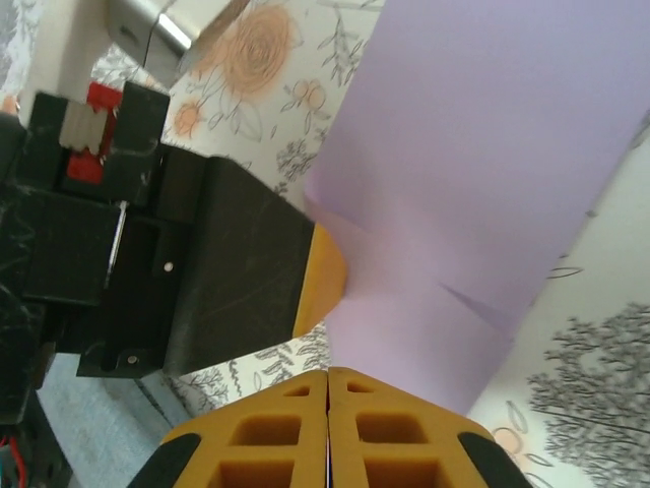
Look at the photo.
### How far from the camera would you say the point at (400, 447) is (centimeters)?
6.0 cm

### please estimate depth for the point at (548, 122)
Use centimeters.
12.0 cm

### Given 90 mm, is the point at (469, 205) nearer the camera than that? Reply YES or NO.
NO

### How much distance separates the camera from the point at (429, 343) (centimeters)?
13.7 cm

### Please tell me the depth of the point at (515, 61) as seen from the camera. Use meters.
0.127 m

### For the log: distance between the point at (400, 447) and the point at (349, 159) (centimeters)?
11.8 cm

